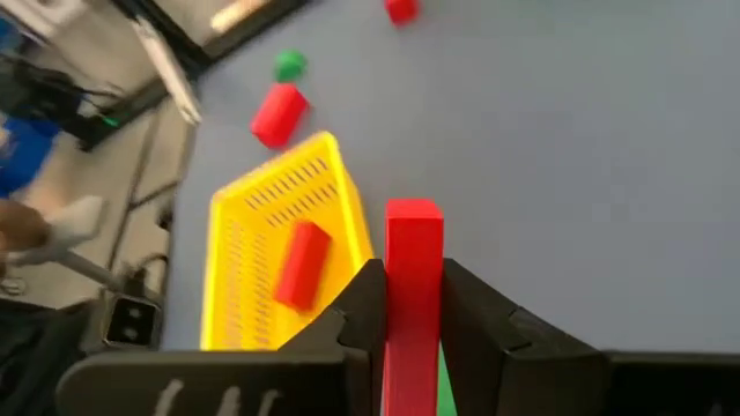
<question>Is the red block at (275,120) too wide to fit in a gripper that opens to 6.4 centimeters?</question>
<answer>Nope</answer>
<question>So if the green block at (291,62) were to go to where the yellow tray at (298,188) is, what's that move in the camera's left/right, up/down and forward/back? Give it in centimeters. A rough figure will do.</question>
<answer>Right 4 centimeters, down 16 centimeters and back 14 centimeters</answer>
<question>In screen terms, is the yellow tray at (298,188) up or down from the red block at (275,120)?</question>
<answer>Down</answer>
